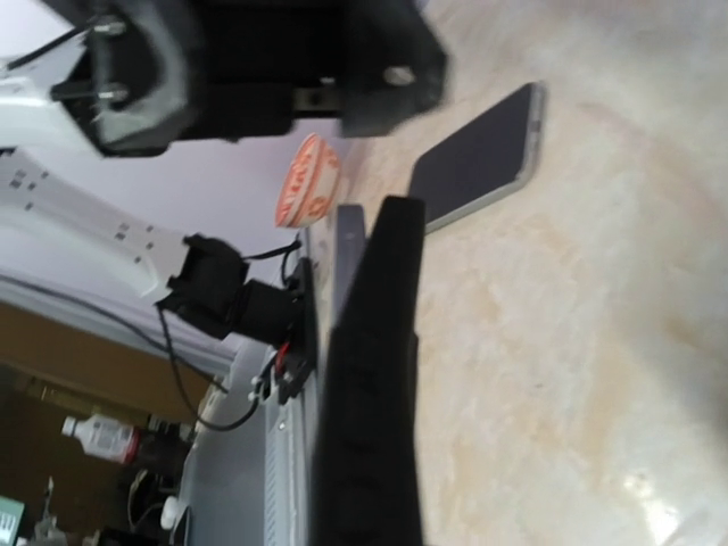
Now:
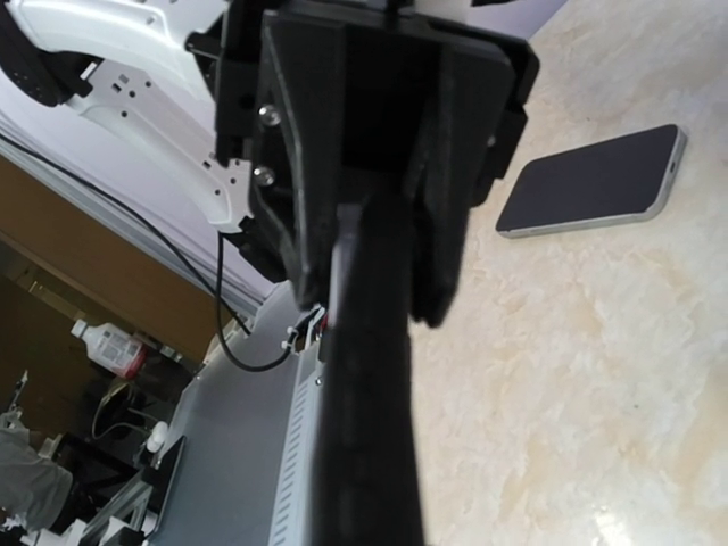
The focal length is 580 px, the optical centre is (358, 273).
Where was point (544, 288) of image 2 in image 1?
[446, 282]
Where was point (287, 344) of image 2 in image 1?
[254, 395]
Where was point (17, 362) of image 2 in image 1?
[45, 470]
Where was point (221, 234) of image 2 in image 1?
[158, 305]
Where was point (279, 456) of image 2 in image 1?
[263, 508]
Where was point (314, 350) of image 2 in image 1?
[275, 396]
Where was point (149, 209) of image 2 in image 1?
[99, 297]
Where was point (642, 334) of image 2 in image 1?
[533, 308]
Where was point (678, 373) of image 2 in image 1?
[570, 341]
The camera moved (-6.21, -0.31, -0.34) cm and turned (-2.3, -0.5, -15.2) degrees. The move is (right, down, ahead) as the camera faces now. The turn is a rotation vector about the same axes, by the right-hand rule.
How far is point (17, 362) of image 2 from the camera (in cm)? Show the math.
Same point in image 1: (45, 470)
Lens distortion: too large to triangulate
Depth: about 477.6 cm
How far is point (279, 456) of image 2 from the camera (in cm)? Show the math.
Same point in image 1: (263, 508)
Lens distortion: too large to triangulate
Depth: about 53.0 cm
